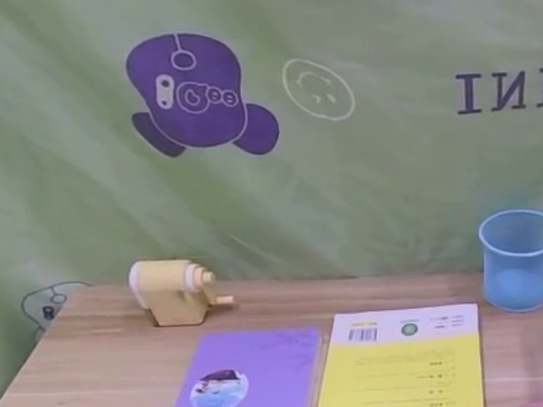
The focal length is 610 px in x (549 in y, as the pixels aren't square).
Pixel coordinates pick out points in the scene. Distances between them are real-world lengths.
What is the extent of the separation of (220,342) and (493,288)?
317 mm

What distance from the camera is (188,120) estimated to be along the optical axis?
2.117ft

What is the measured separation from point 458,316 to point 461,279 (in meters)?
0.092

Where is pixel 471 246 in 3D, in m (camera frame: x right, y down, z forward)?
(0.232, 0.053, 0.692)

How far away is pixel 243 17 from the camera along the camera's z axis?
22.13 inches

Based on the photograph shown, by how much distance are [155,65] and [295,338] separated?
326 mm

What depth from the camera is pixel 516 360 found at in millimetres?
582

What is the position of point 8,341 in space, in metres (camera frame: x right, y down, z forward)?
(-0.302, 0.186, 0.809)

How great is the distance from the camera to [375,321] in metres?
0.668

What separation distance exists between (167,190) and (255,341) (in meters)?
0.207

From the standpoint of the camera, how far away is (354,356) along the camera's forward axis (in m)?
0.629

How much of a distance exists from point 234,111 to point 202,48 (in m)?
0.066

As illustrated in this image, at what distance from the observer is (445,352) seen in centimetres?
59.4

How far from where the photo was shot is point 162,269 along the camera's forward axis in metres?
0.715

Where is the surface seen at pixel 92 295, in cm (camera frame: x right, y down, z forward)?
(-21.5, 13.1, 83.2)

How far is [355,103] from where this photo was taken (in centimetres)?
58.7

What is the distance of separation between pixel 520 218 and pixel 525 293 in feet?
0.317

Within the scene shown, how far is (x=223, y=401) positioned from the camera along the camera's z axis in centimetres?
62.1
